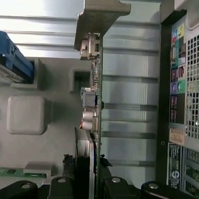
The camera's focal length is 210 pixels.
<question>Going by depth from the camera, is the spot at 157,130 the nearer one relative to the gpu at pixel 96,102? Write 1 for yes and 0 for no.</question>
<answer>0</answer>
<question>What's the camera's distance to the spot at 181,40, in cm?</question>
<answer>27.3 centimeters</answer>
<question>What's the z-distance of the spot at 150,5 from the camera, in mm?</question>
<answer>318 millimeters</answer>
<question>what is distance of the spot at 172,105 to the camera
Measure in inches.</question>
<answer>11.3 inches</answer>
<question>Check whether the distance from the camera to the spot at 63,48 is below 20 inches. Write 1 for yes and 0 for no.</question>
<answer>1</answer>
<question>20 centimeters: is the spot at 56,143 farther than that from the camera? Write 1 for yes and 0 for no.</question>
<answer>1</answer>
